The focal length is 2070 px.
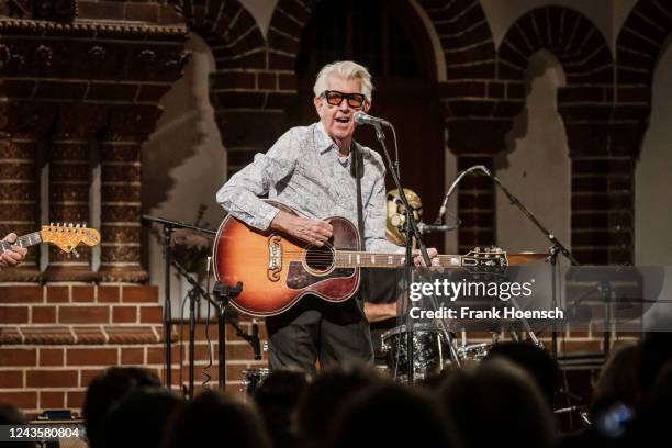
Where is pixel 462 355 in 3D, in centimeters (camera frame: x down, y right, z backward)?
(79, 77, -1248)

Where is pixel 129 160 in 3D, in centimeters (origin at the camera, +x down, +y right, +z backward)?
(-44, -145, -1449)

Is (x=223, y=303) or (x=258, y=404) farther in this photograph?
(x=223, y=303)

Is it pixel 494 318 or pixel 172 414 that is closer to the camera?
pixel 172 414

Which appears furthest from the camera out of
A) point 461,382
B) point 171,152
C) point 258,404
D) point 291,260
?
point 171,152

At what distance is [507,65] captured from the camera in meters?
16.9

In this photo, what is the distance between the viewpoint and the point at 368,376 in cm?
556

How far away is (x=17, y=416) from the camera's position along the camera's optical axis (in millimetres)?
5980

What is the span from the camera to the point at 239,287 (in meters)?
9.81

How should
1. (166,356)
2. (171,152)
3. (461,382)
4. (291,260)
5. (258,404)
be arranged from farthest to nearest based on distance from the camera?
(171,152) > (166,356) > (291,260) > (258,404) > (461,382)

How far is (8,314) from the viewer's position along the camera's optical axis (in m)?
13.9

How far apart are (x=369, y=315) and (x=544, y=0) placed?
478cm

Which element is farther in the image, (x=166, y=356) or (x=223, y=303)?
(x=166, y=356)

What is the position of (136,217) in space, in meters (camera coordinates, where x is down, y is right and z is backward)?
(-0.04, -1.39, -14.46)

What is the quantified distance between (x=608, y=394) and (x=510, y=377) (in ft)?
3.70

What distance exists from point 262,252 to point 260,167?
41cm

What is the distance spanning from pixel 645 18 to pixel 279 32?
327cm

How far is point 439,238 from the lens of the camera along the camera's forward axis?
16.9 metres

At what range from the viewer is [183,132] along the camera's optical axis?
1591cm

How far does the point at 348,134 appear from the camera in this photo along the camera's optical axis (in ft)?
32.2

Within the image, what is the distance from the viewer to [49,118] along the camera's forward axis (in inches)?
558

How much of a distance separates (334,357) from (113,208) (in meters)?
5.02

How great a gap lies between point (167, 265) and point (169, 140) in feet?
13.5
